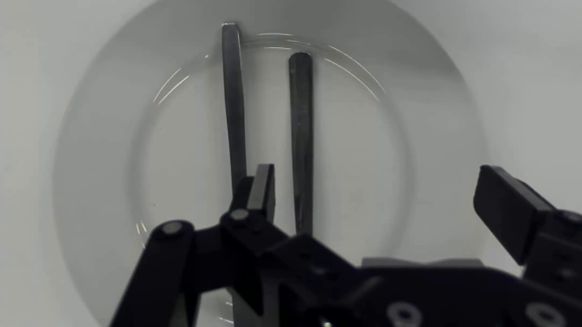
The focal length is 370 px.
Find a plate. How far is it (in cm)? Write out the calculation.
Position in the image: (141, 164)
Edges: (55, 167), (468, 93)
Size in the image = sqrt((468 - 55)**2 + (167 - 93)**2) = 420 px
Physical size ~ 25.3 cm
Distance from the camera = focal length * physical size / size in the image = 370 * 25.3 / 420 = 22.3 cm
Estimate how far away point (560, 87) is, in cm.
23.4
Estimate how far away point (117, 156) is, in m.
0.234
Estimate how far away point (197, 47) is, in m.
0.239
